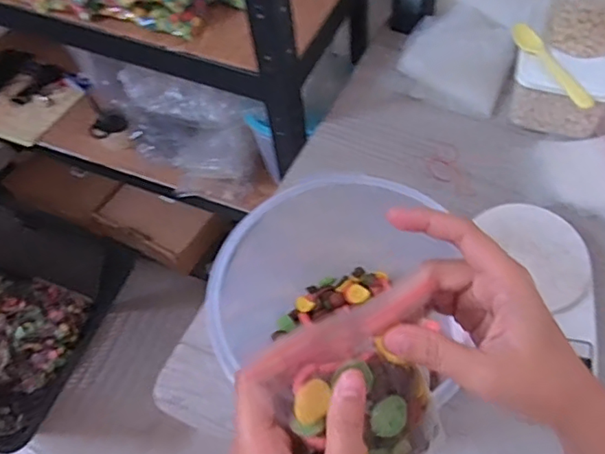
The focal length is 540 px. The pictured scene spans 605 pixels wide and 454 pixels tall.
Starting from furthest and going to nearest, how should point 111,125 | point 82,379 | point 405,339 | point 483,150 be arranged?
1. point 82,379
2. point 111,125
3. point 483,150
4. point 405,339

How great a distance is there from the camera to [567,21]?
25.48 inches

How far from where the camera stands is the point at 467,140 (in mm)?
723

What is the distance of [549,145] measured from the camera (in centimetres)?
69.2

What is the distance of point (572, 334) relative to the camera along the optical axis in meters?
0.54

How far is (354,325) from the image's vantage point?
272mm

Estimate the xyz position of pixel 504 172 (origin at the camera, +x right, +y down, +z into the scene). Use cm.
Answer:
(26.7, -7.3, 68.8)

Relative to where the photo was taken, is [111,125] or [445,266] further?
[111,125]

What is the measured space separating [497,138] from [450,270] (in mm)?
513

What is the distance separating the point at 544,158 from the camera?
0.68 m

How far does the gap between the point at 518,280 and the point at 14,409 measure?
1.40 metres

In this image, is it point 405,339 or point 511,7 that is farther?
point 511,7

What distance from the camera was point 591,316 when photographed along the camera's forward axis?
0.54 metres

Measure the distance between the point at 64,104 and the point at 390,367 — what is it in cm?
118.4

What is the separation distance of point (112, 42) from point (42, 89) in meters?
0.56

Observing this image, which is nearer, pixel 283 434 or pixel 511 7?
pixel 283 434

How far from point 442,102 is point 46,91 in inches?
36.78

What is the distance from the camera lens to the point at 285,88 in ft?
2.36

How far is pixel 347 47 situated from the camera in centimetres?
98.4

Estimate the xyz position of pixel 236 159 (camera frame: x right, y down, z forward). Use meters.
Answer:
(-0.117, -0.126, 1.023)

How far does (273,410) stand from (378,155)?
0.52 meters

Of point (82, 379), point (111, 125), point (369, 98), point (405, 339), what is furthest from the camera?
point (82, 379)

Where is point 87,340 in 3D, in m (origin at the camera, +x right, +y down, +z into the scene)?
(-0.530, 0.280, 1.479)
